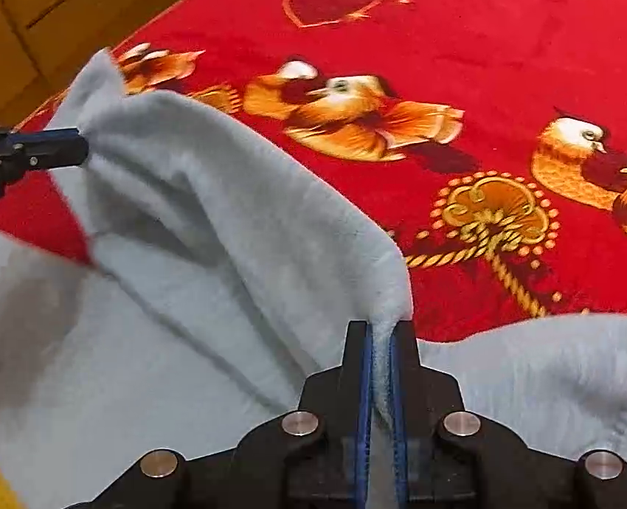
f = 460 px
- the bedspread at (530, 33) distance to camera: 38.9cm.
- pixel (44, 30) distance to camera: 141.0cm.
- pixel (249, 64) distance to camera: 44.9cm.
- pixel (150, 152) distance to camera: 23.4cm.
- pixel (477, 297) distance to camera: 24.4cm.
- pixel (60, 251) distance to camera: 35.1cm.
